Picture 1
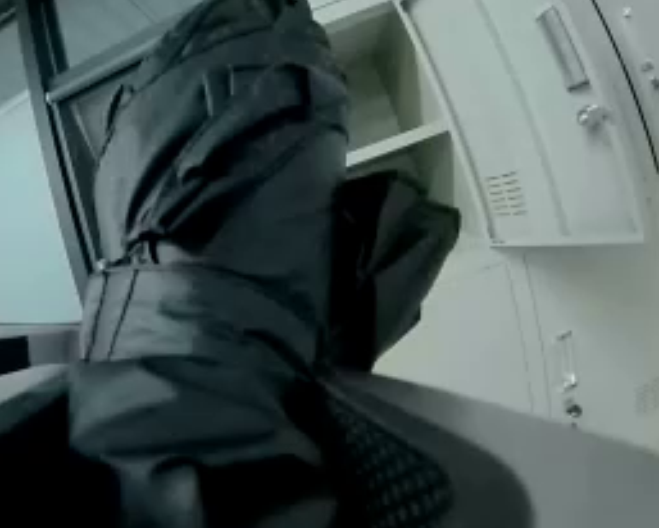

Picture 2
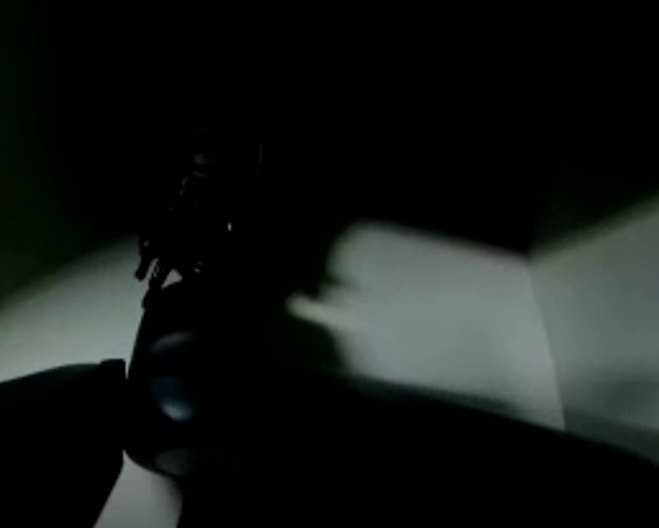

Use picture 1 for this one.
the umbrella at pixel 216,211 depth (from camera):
4.0 inches
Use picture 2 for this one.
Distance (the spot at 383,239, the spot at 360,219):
0.8 inches
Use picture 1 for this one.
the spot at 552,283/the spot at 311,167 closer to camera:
the spot at 311,167
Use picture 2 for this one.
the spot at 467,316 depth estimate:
7.4 inches
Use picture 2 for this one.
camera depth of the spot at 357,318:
6.8 inches
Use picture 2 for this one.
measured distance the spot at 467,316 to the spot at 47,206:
9.1 inches
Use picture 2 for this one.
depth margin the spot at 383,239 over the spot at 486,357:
2.0 inches
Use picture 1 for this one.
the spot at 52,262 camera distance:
55.3 inches
